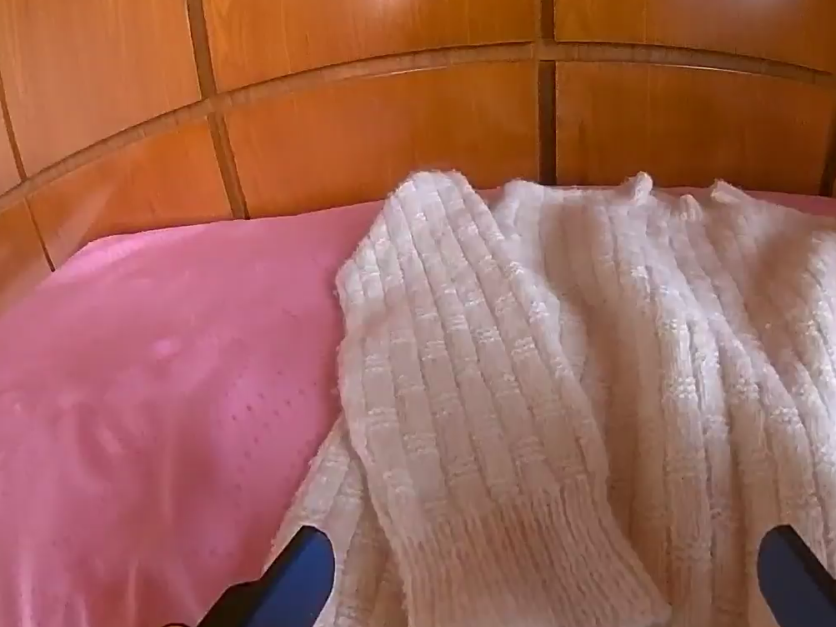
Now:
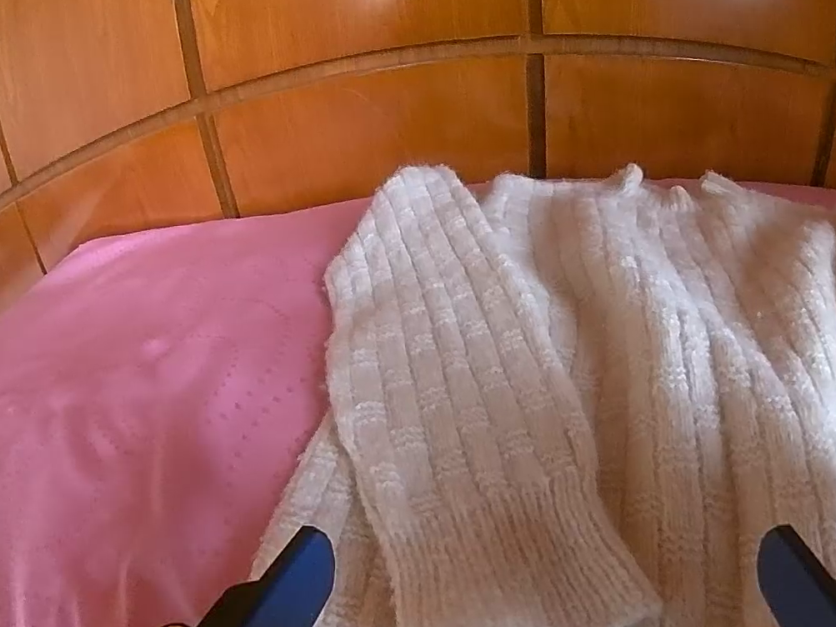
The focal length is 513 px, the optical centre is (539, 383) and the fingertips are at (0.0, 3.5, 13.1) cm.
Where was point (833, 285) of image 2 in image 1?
out of view
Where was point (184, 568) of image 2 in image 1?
[193, 568]
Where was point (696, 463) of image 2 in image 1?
[705, 473]
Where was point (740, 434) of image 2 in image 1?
[748, 445]
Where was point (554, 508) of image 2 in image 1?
[565, 515]
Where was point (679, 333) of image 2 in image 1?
[689, 344]
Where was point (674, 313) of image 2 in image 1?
[684, 323]
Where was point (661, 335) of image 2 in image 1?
[671, 345]
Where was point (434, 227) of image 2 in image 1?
[446, 232]
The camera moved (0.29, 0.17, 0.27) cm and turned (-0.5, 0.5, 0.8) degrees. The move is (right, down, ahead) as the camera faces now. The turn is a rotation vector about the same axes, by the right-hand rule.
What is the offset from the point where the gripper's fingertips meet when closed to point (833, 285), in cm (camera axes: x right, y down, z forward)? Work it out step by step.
Match in image 1: out of view, so can't triangulate
Depth by eye ~ 28.0 cm
Right of the camera ~ 18.4 cm
Down from the camera ~ -6.1 cm
Offset = (right, down, depth) - fingertips = (18.4, -6.1, 28.0) - (0.0, 3.5, 13.1) = (18.4, -9.6, 14.9) cm
Would closing now pinch that exact spot? no
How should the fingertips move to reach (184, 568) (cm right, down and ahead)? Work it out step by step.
Match in image 1: (193, 568)
Lens distortion: too large to triangulate
Depth by eye ~ 17.5 cm
Right of the camera ~ -15.6 cm
Down from the camera ~ 8.1 cm
Offset = (right, down, depth) - fingertips = (-15.6, 8.1, 17.5) - (0.0, 3.5, 13.1) = (-15.6, 4.6, 4.4) cm
Would closing now pinch that exact spot? no
